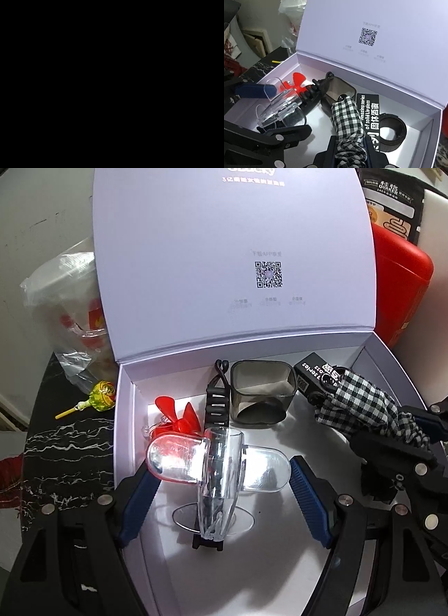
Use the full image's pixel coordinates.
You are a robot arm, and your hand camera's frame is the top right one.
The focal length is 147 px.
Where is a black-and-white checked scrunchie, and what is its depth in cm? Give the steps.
Pixel: (349, 144)
Opposite edges: (335, 154), (367, 156)
Size in pixels = √((367 − 335)² + (156 − 154)²) = 32 px
Physical size ≈ 2.1 cm
Depth = focal length × physical size / size in pixels = 147 × 2.1 / 32 = 9.6 cm
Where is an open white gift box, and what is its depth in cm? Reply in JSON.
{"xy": [430, 134], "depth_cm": 14.5}
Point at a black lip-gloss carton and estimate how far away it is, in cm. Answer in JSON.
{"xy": [372, 115], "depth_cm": 15.1}
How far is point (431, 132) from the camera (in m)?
0.14
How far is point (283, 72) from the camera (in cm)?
20.4
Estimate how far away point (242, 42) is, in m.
0.62
